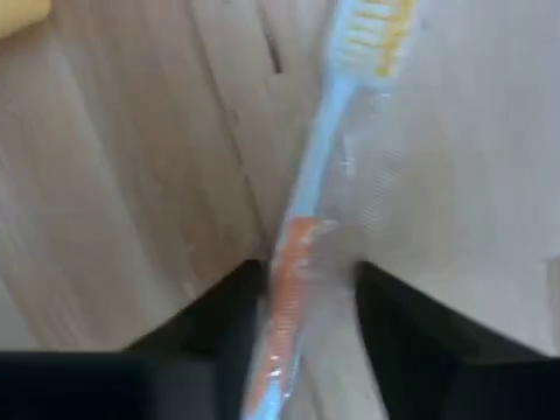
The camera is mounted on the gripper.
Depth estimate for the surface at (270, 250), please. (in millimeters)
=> About 96 millimeters.
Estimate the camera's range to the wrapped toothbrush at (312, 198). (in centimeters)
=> About 9.3 centimeters.
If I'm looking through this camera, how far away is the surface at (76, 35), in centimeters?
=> About 7.9 centimeters.
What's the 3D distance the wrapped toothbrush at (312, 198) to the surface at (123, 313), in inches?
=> About 2.3 inches.
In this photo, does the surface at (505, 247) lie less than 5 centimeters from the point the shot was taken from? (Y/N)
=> N.
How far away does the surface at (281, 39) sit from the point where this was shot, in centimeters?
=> About 8.1 centimeters.
